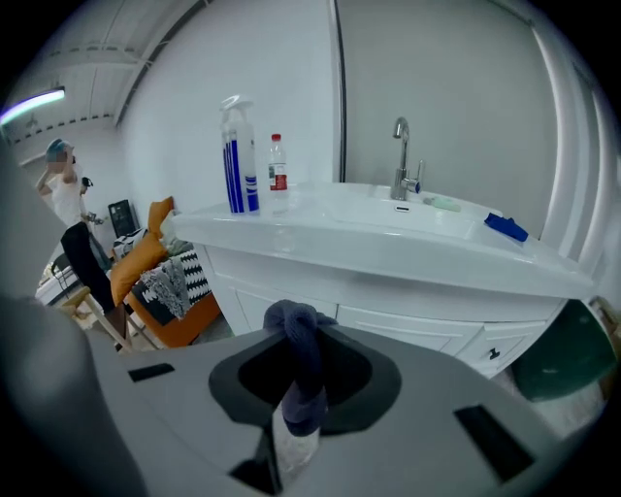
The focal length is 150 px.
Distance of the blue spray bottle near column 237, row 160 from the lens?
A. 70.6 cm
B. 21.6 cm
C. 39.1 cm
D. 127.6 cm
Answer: B. 21.6 cm
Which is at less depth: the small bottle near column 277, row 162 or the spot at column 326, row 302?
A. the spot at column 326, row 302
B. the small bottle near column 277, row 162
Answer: A. the spot at column 326, row 302
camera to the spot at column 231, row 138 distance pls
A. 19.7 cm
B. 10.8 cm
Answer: A. 19.7 cm
